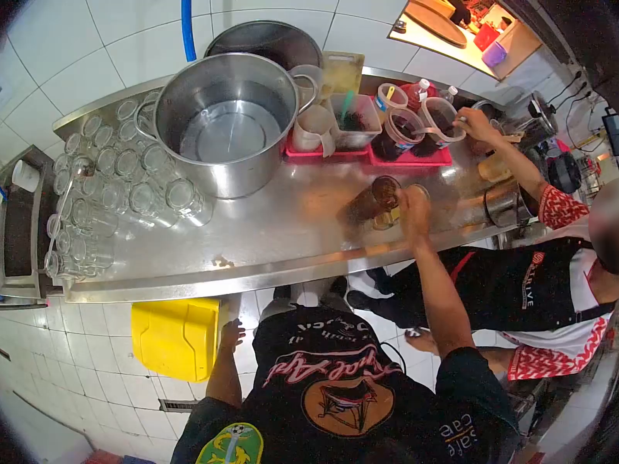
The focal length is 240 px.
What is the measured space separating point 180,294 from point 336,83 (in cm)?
75.4

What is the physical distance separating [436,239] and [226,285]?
70.0 centimetres

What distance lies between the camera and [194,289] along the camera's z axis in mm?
569

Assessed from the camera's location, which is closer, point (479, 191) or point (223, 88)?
point (223, 88)

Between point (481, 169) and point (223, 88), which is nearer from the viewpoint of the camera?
point (223, 88)

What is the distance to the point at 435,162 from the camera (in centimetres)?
76.8

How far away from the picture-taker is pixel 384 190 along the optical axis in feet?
1.78

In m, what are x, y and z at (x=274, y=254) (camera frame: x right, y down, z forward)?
(-0.093, 0.060, 0.620)

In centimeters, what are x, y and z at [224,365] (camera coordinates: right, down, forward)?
(-23.5, 36.7, 55.0)

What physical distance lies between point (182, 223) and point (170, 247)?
75 millimetres

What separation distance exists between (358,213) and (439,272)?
0.34m

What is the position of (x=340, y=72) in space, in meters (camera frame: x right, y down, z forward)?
(0.091, -0.476, 0.589)

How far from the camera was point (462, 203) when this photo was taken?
0.79m

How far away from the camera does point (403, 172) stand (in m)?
0.75

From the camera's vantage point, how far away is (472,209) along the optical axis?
2.596 feet

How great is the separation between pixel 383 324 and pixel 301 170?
112.8 cm

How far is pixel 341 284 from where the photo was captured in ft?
4.83

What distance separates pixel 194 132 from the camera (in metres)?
0.57

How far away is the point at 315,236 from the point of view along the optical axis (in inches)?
41.17

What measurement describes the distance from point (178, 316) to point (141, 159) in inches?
23.70
